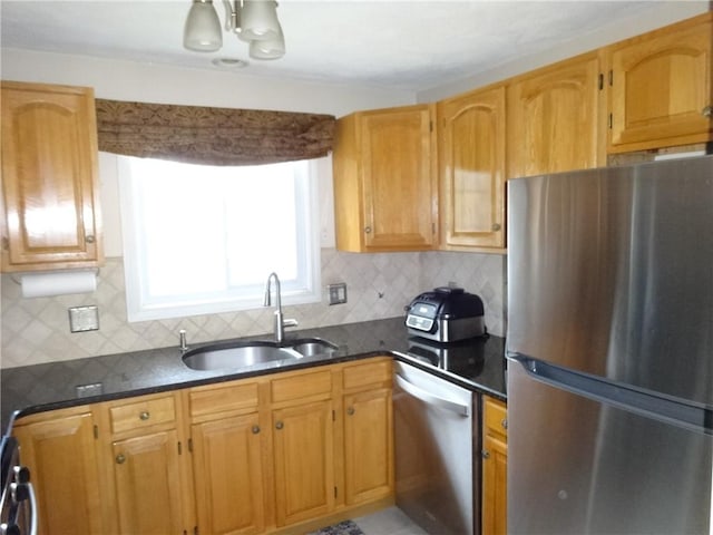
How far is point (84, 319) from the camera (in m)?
2.408
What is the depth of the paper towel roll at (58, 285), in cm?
212.7
